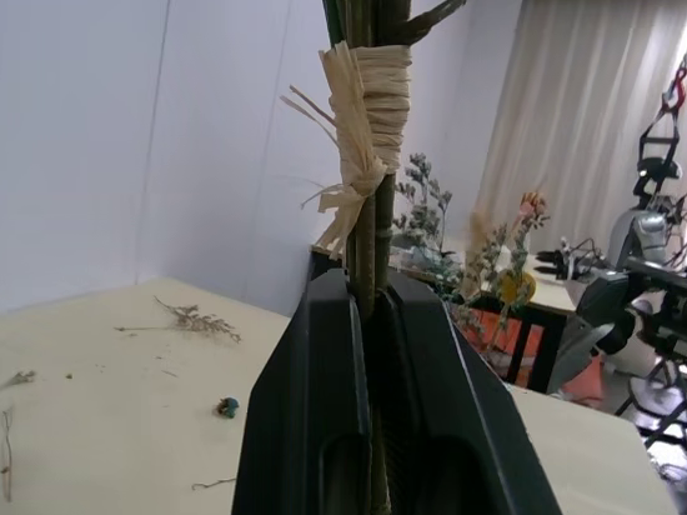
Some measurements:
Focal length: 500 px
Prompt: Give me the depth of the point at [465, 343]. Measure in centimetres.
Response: 7.2

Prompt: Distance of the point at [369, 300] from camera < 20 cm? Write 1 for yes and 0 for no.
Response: 1

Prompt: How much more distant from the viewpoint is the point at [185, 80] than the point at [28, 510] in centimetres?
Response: 47.1

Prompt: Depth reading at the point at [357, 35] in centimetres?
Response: 7.7

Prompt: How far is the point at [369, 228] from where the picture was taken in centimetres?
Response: 8.2

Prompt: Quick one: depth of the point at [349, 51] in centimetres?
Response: 7.6

